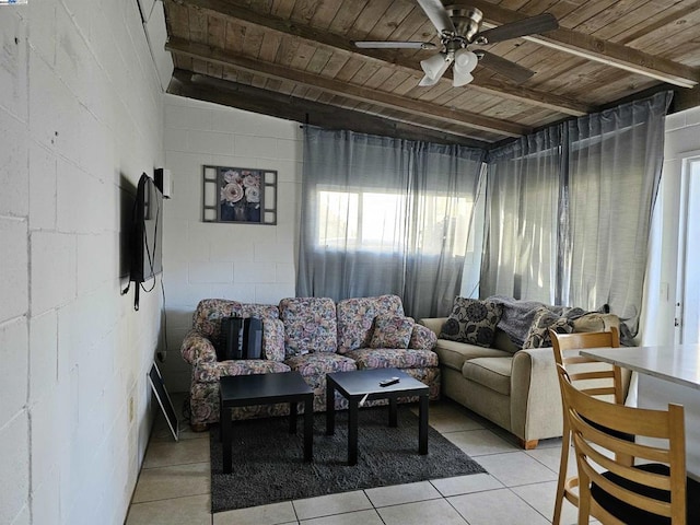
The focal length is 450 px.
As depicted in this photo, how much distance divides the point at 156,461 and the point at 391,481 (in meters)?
1.47

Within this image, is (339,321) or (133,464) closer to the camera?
(133,464)

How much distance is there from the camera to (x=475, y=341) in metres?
4.23

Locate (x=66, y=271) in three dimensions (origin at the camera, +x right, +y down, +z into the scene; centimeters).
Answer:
(-82, 3, 130)

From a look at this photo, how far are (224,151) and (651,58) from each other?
3.45 metres

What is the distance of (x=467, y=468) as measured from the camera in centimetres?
282

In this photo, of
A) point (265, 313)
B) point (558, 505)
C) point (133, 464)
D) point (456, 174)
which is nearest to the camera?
point (558, 505)

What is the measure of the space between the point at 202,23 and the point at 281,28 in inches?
25.3

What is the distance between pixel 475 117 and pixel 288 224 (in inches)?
83.6

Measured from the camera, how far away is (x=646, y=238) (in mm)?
3283

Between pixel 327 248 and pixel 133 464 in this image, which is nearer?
pixel 133 464

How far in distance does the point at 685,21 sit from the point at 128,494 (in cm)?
389

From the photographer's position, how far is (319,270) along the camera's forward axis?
15.0 ft

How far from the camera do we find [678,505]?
1.20 metres

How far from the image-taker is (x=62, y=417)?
4.18ft

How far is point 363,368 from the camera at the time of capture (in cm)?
383

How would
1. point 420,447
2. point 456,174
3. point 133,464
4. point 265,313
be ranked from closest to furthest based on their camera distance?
point 133,464
point 420,447
point 265,313
point 456,174

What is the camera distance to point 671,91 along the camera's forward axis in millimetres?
3168

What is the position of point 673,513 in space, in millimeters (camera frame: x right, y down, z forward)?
(863, 670, 1205)

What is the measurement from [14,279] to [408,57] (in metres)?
3.01

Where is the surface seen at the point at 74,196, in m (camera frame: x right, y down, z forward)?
(-0.85, -0.20, 1.39)

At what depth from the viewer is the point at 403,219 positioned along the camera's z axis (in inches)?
190
